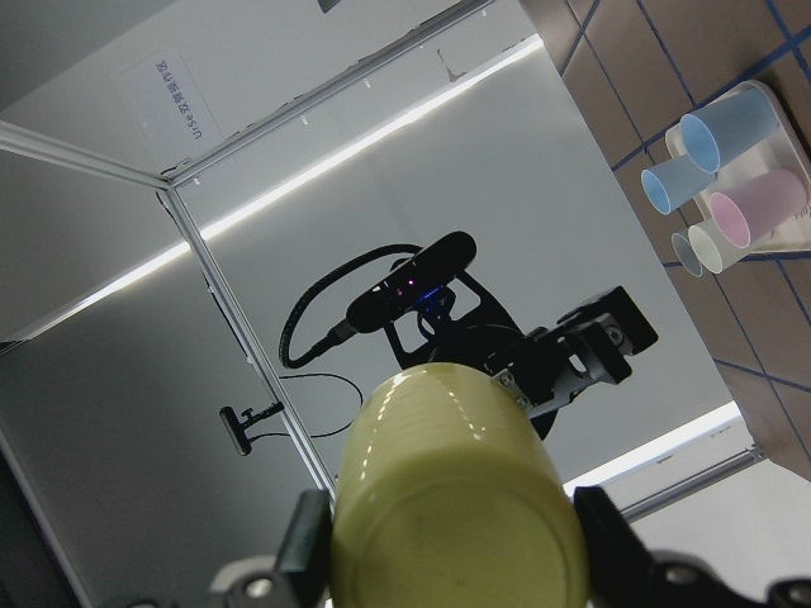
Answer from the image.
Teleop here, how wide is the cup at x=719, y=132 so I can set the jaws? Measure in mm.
About 65mm, judging by the image.

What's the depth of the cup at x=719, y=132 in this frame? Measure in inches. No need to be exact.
It's roughly 26in from the lens.

